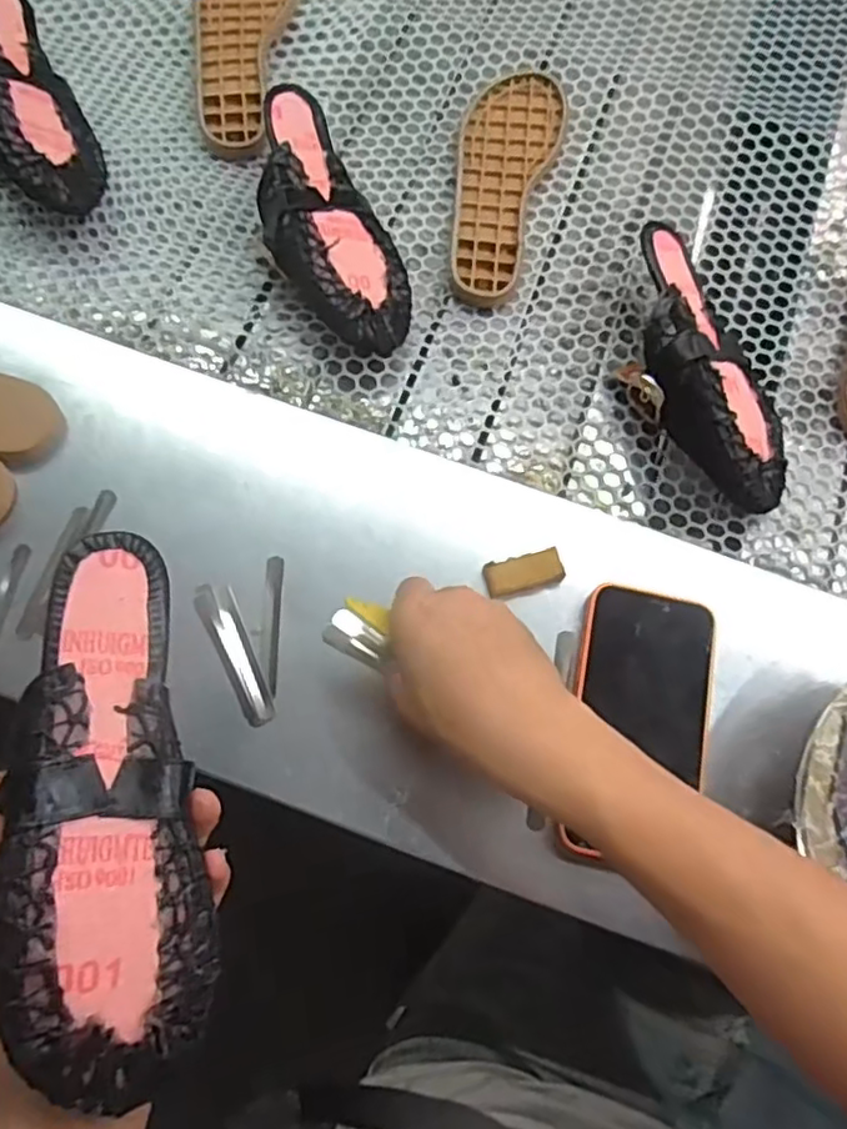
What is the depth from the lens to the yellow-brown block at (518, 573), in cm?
48.3
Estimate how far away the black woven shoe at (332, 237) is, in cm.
55.5
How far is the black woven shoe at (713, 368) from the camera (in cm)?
53.6
